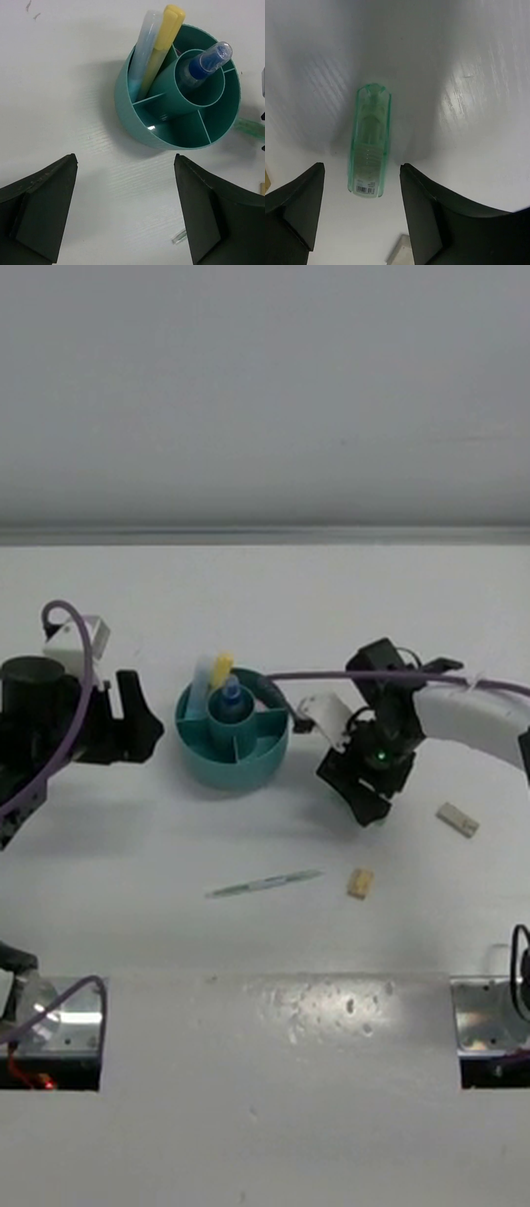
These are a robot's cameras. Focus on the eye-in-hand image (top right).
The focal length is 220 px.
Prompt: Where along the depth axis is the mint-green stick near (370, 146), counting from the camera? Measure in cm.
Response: 13.8 centimeters

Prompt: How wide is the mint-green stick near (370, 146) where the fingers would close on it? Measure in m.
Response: 0.024 meters

